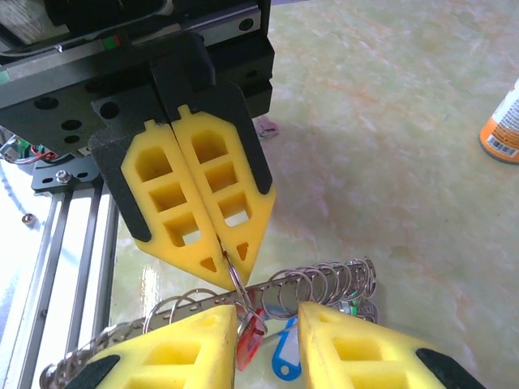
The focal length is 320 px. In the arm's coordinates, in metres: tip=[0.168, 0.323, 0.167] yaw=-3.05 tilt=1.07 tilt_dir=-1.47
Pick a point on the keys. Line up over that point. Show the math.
Keys: at (285, 357)
Spot straight below the gripper: (274, 380)
Error right in the picture ≈ 0.008 m
Error up in the picture ≈ 0.011 m
Picture right, in the arm's axes = (cos(yaw), sin(yaw)) = (cos(-3.05), sin(-3.05)) = (-0.996, -0.091)
Picture up, in the arm's axes = (-sin(yaw), cos(yaw)) = (0.091, -0.996)
Move = error right × picture right + error up × picture up = 0.008 × (-0.996, -0.091) + 0.011 × (0.091, -0.996) = (-0.007, -0.012) m
Target = tip + move = (0.168, 0.323) + (-0.007, -0.012) = (0.161, 0.311) m
Length of the move = √((-0.007)² + (-0.012)²) = 0.014 m
Lined up before the move (within 0.02 m)? 0.014 < 0.02, so yes
